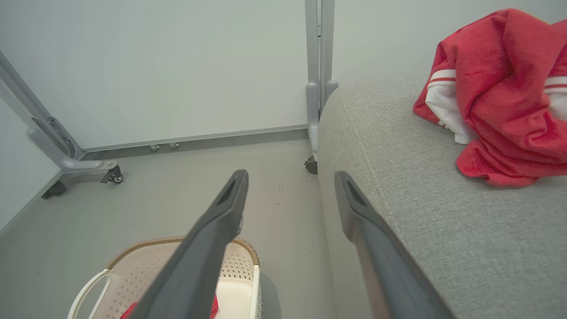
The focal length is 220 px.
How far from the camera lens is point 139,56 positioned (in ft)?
2.17

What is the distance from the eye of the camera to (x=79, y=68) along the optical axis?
67.3 cm

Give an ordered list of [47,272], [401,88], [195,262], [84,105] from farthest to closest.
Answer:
[84,105], [47,272], [401,88], [195,262]

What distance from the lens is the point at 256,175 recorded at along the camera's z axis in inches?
29.72

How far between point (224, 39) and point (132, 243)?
651 mm

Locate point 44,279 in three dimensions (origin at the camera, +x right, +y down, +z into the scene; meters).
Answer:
(-0.651, 0.329, 0.557)

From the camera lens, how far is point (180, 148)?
3.074 feet

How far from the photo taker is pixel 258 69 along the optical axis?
0.70m

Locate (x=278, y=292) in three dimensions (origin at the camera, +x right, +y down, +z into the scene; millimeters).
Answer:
(-6, 293, 473)

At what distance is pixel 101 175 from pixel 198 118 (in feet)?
1.58

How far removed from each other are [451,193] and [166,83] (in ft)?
2.64

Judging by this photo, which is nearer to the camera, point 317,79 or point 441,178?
point 441,178

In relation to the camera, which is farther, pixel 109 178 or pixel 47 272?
pixel 109 178

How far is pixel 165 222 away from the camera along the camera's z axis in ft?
2.15

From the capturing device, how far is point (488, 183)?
0.19 meters

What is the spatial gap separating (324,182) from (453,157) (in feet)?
0.76

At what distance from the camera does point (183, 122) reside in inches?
32.14

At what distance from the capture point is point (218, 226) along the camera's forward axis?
0.08m

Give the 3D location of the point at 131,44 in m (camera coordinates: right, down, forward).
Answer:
(-0.451, -0.348, 0.637)

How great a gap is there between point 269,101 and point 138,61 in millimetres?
430

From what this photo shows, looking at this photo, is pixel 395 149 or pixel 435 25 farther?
pixel 435 25

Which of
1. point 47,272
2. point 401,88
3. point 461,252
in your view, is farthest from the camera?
point 47,272

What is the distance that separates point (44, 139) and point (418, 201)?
107.0 centimetres
